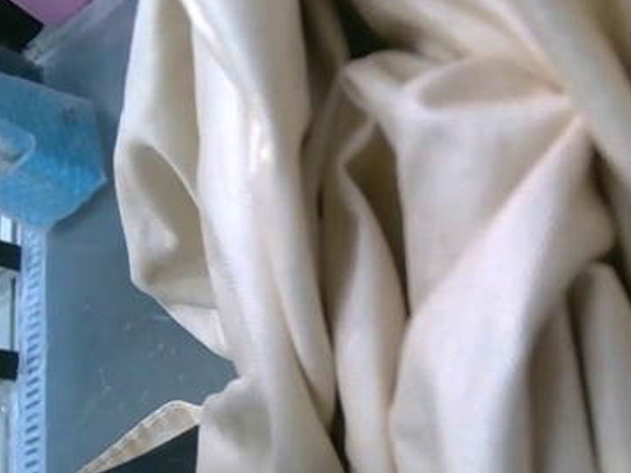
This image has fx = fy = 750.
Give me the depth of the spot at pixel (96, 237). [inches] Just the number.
29.6
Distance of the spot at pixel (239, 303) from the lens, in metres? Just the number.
0.072
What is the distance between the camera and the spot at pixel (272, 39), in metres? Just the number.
0.065
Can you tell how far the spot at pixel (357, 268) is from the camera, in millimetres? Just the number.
67
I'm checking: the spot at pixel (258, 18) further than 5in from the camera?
No
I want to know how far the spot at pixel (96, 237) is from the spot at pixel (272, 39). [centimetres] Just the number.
71.4
